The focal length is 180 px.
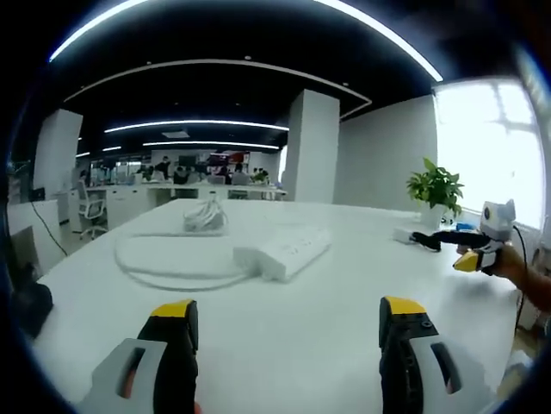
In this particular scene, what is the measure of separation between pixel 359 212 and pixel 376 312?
847 mm

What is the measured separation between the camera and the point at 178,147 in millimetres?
4734

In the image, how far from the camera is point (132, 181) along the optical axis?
297.1 centimetres

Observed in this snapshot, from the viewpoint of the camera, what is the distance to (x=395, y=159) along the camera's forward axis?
236.5 cm

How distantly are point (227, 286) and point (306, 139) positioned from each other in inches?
113.98

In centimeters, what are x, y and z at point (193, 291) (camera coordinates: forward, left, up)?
(16.9, 9.8, -7.9)

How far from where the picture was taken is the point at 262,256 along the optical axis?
0.231 metres

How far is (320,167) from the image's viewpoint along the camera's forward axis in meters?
2.889

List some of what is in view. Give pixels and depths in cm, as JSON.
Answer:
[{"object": "white desk", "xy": [326, 328], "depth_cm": 13.6}]

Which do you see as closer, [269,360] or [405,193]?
[269,360]

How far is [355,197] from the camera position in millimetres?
3314

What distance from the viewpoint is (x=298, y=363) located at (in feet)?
0.321

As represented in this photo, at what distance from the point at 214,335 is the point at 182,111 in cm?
486.9

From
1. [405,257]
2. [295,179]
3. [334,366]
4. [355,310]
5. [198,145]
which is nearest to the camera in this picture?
[334,366]

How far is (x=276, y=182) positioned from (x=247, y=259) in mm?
5052

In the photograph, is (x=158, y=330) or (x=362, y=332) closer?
(x=158, y=330)

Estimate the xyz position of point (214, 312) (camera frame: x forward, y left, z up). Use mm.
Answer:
(143, 64, -87)

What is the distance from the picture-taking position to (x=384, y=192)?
264.0 cm
